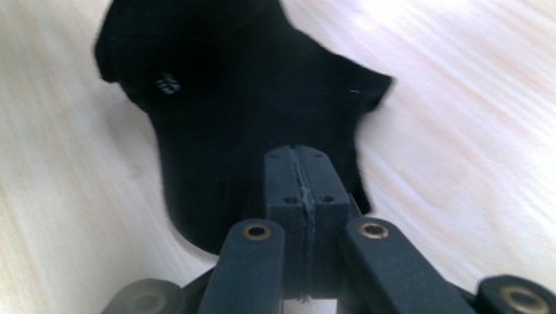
<question>What's the distance to the spot at pixel (126,194) from the camera position (cm)? Leave out the unit.</question>
<answer>12.6</answer>
<question>From this vantage point, how far off is the spot at pixel (324,223) (cm)? Leave out the unit.</question>
<answer>6.7</answer>
<question>For this image, determine the depth of the spot at pixel (99,97). Use cm. Leave out the unit.</question>
<answer>14.9</answer>
<question>For this photo, is the spot at pixel (208,216) or the spot at pixel (336,100) closer to the camera?</question>
<answer>spot at pixel (208,216)</answer>
